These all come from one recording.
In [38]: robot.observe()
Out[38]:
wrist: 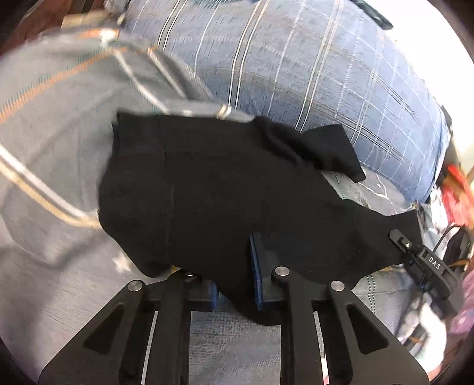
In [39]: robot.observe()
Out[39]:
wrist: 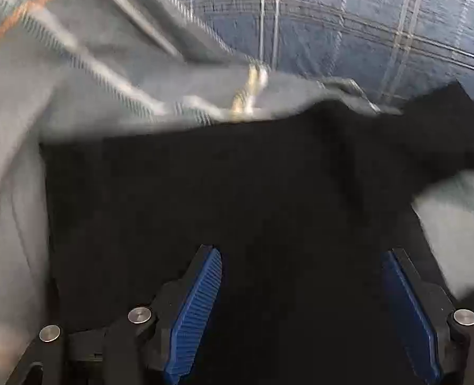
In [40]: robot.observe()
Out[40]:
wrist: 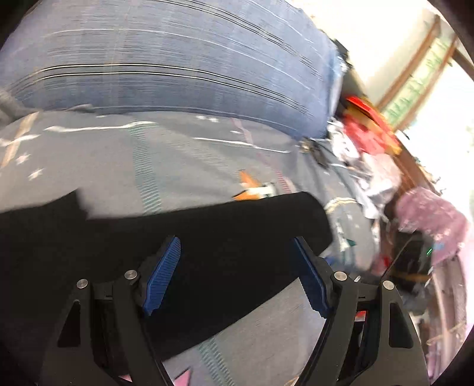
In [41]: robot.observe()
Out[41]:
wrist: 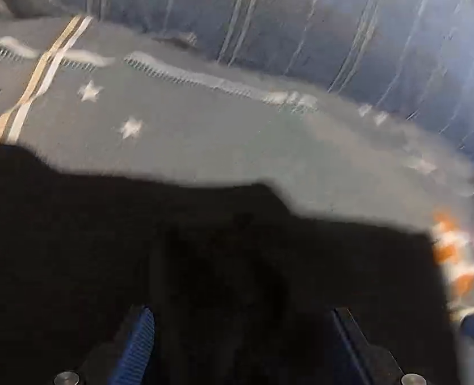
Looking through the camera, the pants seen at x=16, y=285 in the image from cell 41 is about 12.1 centimeters away.
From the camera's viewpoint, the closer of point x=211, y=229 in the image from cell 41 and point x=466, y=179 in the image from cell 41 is point x=211, y=229 in the image from cell 41.
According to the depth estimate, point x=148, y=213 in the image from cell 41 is 17.5 centimeters from the camera.
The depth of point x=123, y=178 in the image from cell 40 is 17.3 centimeters.
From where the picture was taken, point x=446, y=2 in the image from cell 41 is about 38.2 centimeters away.
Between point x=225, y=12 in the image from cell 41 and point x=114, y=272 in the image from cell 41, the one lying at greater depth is point x=225, y=12 in the image from cell 41.
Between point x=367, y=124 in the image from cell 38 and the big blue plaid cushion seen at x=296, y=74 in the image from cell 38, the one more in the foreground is the big blue plaid cushion seen at x=296, y=74 in the image from cell 38.
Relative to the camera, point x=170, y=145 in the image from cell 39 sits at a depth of 21.7 centimeters.
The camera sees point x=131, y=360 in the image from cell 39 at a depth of 6.6 centimeters.
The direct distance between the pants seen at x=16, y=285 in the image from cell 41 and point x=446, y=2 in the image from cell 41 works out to 56.3 centimeters.
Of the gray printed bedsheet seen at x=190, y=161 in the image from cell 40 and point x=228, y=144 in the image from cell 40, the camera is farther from point x=228, y=144 in the image from cell 40.
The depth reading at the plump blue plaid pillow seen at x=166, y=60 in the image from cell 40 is 25.0 centimeters.
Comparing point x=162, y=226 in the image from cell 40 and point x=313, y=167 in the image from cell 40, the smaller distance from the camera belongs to point x=162, y=226 in the image from cell 40.
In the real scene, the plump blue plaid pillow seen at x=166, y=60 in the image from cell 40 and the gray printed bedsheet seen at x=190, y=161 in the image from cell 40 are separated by 21.2 centimeters, point to point.
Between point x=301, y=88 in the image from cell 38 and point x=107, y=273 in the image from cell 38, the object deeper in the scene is point x=301, y=88 in the image from cell 38.
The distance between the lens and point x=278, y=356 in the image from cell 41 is 15.3 centimeters.
